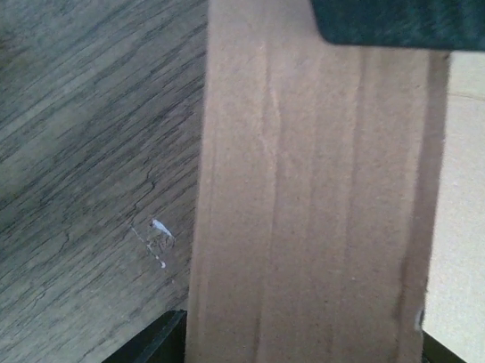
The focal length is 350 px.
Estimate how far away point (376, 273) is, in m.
0.06
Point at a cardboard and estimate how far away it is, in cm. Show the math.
Position in the image: (324, 137)
Endpoints: (200, 196), (433, 213)
Apparent size = sqrt((433 - 200)^2 + (213 - 196)^2) = 234 px
Physical size ≈ 4.5 cm
Depth = focal length * physical size / apparent size = 350 * 4.5 / 234 = 6.7 cm
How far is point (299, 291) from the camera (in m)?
0.07
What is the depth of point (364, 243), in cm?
6.4
